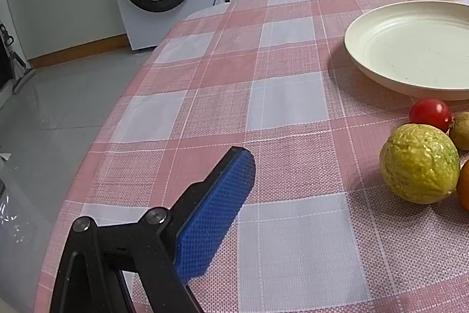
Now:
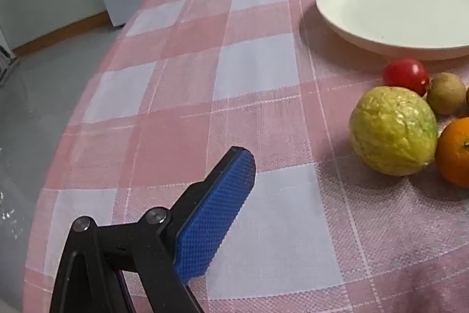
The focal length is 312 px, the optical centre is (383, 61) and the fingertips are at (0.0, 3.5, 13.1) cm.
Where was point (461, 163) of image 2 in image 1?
out of view
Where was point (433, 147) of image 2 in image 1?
[456, 178]
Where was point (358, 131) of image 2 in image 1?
[389, 164]
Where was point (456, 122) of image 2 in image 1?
out of view
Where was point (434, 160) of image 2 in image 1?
[456, 190]
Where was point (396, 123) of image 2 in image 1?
[425, 156]
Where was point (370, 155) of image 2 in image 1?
[400, 186]
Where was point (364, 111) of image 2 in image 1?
[395, 145]
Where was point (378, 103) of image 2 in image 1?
[407, 138]
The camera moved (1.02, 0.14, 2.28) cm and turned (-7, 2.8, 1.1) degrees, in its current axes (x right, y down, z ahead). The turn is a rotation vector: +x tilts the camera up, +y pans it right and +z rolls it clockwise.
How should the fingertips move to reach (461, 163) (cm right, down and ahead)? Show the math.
Same point in image 1: out of view, so can't triangulate
Estimated depth ≈ 17.5 cm
Right of the camera ≈ 4.6 cm
Down from the camera ≈ 6.1 cm
Offset = (right, down, depth) - fingertips = (4.6, 6.1, 17.5) - (0.0, 3.5, 13.1) = (4.6, 2.6, 4.4) cm
If I closed now, would that point be between the fingertips? no
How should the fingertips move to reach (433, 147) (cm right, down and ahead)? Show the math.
Same point in image 1: (456, 178)
Lens distortion: too large to triangulate
Estimated depth ≈ 18.3 cm
Right of the camera ≈ 3.0 cm
Down from the camera ≈ 5.3 cm
Offset = (right, down, depth) - fingertips = (3.0, 5.3, 18.3) - (0.0, 3.5, 13.1) = (3.0, 1.8, 5.2) cm
If I closed now, would that point be between the fingertips? no
